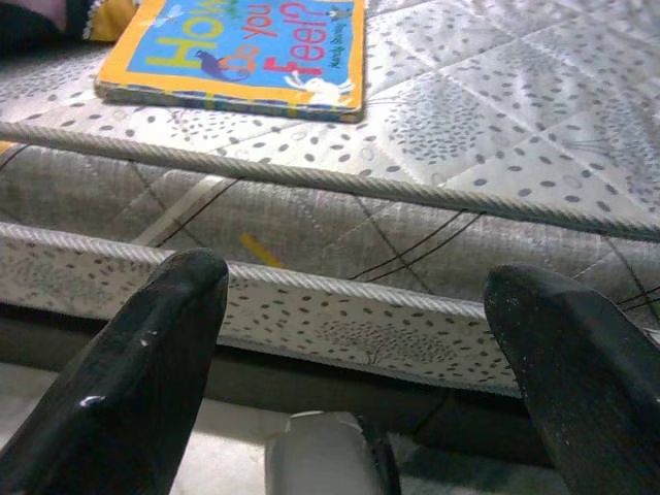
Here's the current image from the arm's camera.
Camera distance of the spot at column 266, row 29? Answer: The distance between the camera and the spot at column 266, row 29 comes out to 345 mm.
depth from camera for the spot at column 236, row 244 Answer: In this image, the depth of the spot at column 236, row 244 is roughly 276 mm.
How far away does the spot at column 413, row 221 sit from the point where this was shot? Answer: The estimated depth of the spot at column 413, row 221 from the camera is 252 mm.
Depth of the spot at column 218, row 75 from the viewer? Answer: The distance from the camera to the spot at column 218, row 75 is 306 mm.
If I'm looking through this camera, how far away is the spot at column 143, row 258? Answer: The spot at column 143, row 258 lies at roughly 291 mm from the camera.
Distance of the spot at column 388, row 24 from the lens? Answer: Looking through the camera, the spot at column 388, row 24 is about 380 mm away.
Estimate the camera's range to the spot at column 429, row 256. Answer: The spot at column 429, row 256 lies at roughly 258 mm from the camera.
